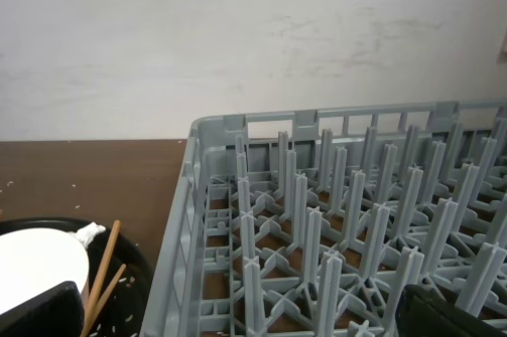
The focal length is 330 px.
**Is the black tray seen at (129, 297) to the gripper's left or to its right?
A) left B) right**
A

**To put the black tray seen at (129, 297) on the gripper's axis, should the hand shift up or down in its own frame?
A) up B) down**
B

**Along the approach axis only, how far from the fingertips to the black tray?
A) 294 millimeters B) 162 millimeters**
B

